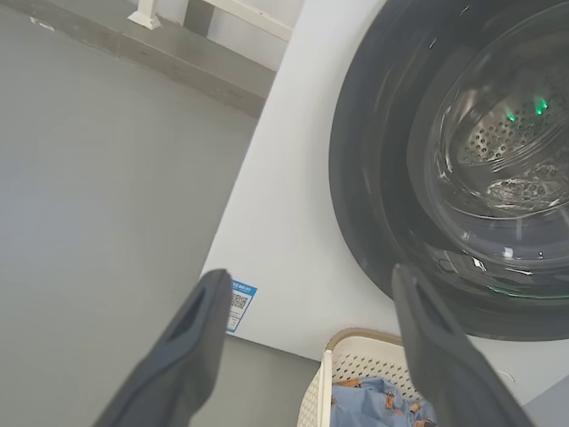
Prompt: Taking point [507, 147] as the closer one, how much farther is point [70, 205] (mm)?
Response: 272 mm.

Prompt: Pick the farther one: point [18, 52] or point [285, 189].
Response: Point [18, 52].

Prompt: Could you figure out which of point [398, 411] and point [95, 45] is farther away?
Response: Point [95, 45].

